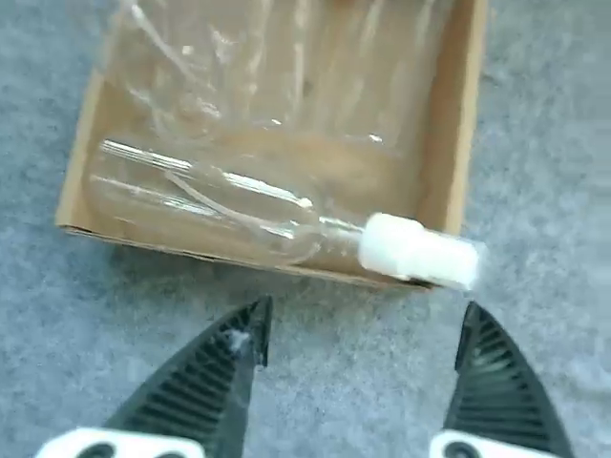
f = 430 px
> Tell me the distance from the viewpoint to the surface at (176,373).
9.3 centimeters
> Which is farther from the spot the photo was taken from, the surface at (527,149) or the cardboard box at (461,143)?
the surface at (527,149)
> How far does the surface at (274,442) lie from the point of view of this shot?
19.1 centimeters
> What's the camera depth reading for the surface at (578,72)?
22.1 centimeters
